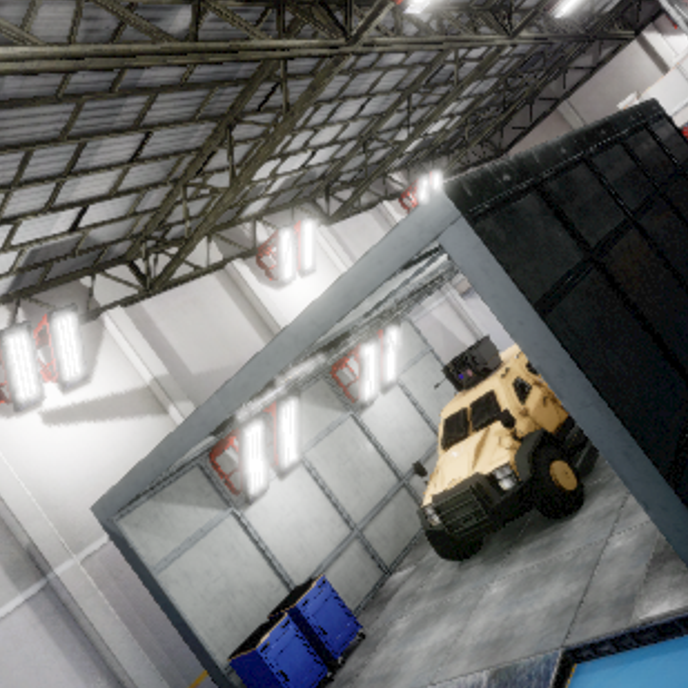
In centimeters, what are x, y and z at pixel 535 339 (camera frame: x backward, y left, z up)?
(-619, -167, 4)

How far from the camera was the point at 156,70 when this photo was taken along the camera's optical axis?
10.8m

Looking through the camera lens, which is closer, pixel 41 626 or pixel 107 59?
pixel 107 59

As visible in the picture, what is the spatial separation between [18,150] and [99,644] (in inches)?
313

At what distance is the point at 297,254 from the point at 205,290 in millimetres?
3834

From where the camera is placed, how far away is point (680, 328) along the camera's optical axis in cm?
829

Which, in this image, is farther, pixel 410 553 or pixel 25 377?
pixel 410 553

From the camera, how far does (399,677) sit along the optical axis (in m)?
9.22

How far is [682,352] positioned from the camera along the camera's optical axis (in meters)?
7.94

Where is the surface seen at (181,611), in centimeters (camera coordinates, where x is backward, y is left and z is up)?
(-1097, 250, -412)

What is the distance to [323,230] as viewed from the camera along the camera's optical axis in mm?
21667

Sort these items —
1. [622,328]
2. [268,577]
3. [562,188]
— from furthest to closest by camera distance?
[268,577]
[562,188]
[622,328]

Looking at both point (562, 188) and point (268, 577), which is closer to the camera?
point (562, 188)

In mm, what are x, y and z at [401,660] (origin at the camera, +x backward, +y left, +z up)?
(-9698, -790, -4314)

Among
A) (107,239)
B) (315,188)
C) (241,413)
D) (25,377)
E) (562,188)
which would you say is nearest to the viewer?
(562,188)

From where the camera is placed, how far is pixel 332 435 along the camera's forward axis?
1488 cm

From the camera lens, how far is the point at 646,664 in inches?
253

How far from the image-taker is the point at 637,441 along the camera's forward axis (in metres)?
6.04

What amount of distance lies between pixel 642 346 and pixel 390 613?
263 inches

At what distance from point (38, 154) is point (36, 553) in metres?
6.48

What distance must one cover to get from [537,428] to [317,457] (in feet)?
16.0

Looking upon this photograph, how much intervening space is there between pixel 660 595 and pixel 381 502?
824cm

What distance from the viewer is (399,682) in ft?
29.8
